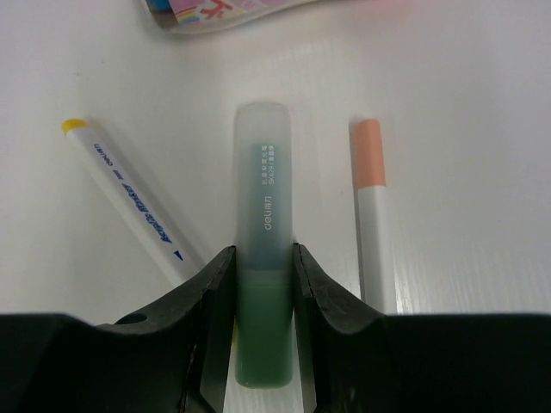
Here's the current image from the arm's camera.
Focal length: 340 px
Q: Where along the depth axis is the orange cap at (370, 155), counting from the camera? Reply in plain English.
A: Depth: 14.7 cm.
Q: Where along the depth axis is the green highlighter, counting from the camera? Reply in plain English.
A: Depth: 13.8 cm.
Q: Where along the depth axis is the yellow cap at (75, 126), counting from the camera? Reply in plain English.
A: Depth: 15.0 cm.
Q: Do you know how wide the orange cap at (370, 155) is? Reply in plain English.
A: Around 1.2 cm, I'd say.
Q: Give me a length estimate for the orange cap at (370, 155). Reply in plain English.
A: I'd guess 2.9 cm.
